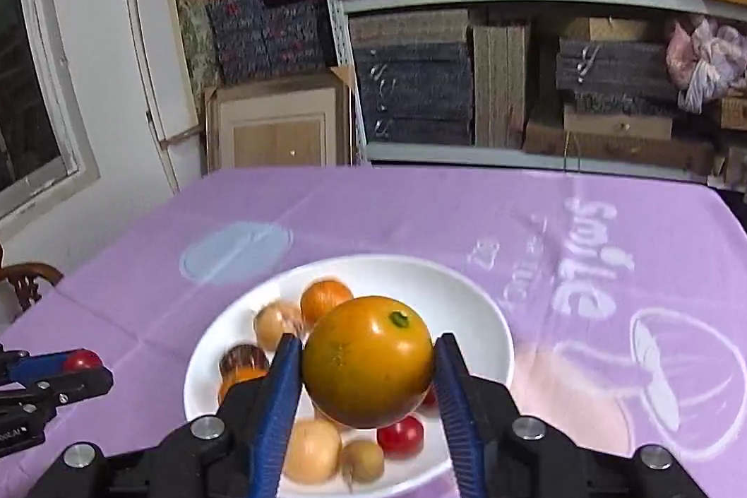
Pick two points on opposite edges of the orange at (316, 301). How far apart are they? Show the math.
True span ~ 4.4 cm
Edge pixels: (301, 312), (343, 283)
Apparent span = sqrt((343 - 301)**2 + (312 - 283)**2) = 51 px
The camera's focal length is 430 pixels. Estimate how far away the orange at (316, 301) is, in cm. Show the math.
Depth = focal length * true span / apparent span = 430 * 4.4 / 51 = 37.1 cm
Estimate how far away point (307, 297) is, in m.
0.373
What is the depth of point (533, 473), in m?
0.066
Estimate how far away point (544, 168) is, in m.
1.272
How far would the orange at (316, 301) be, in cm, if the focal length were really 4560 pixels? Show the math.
Depth = focal length * true span / apparent span = 4560 * 4.4 / 51 = 393.4 cm
